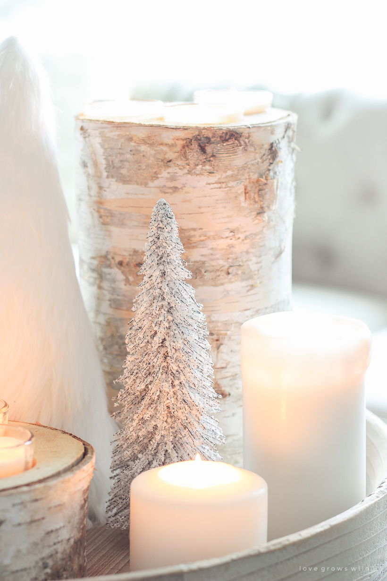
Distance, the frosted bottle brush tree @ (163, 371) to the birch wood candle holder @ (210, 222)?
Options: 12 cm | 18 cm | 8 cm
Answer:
12 cm
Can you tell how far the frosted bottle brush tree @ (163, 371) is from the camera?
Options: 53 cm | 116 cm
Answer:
53 cm
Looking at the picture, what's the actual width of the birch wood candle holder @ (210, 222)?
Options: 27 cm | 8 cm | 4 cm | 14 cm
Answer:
14 cm
